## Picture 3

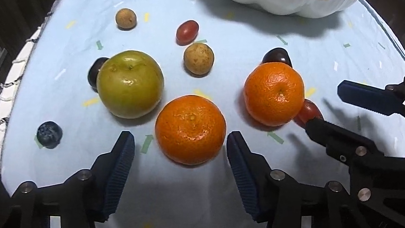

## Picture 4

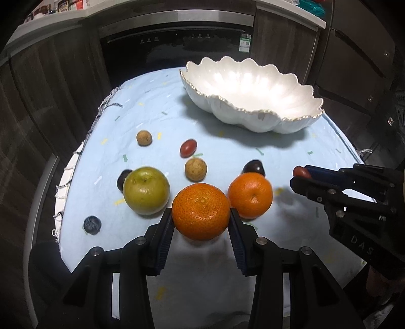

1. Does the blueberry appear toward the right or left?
left
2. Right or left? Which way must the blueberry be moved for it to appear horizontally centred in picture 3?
right
